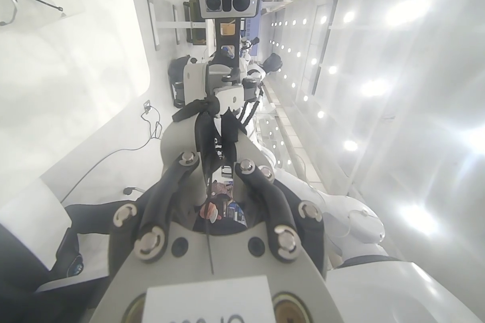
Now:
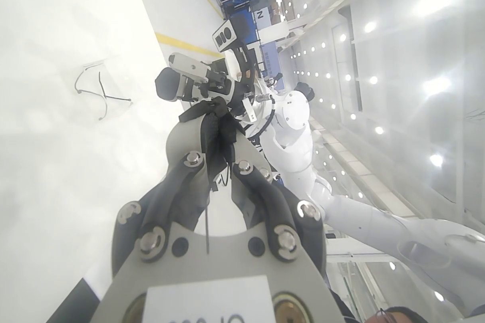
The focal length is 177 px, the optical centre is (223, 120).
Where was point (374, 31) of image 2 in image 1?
[350, 23]
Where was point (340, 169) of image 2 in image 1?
[281, 139]
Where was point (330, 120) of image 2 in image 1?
[286, 97]
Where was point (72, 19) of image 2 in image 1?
out of view
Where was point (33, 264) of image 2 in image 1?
out of view
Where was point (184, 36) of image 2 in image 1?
out of view
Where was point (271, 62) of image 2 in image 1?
[252, 23]
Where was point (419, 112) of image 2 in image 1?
[354, 106]
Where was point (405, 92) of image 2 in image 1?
[351, 87]
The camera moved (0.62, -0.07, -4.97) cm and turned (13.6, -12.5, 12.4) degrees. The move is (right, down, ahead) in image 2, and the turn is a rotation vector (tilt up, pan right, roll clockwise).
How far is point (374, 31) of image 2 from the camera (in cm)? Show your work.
Match in image 1: (350, 23)
Lens distortion: small
Corrected for the turn = (350, 23) rotated by (-13.6, 12.5, -12.4) degrees = (375, 31)
Shift in x = 375 - 374 = 1 px, too small to triangulate
Estimated depth: about 422.6 cm
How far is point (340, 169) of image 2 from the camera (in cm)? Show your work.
Match in image 1: (281, 139)
Lens distortion: small
Corrected for the turn = (281, 139) rotated by (-13.6, 12.5, -12.4) degrees = (340, 168)
Shift in y = 168 - 169 = -1 px, too small to triangulate
Estimated depth: about 555.8 cm
